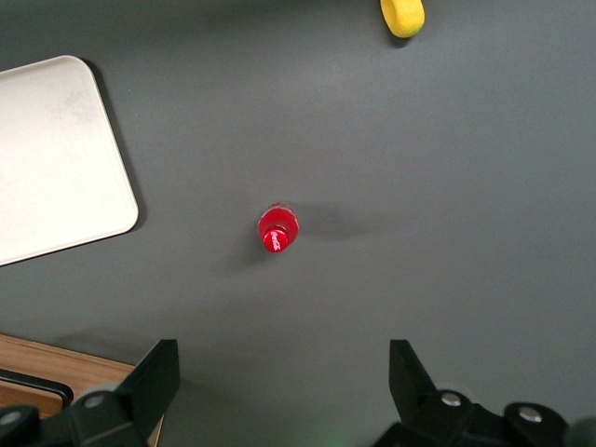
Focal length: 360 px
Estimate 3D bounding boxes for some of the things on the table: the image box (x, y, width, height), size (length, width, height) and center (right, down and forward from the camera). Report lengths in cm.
- red bottle: [258, 203, 41, 50], [4.4, 4.3, 17.9], [-2.5, -0.3, 48.8] cm

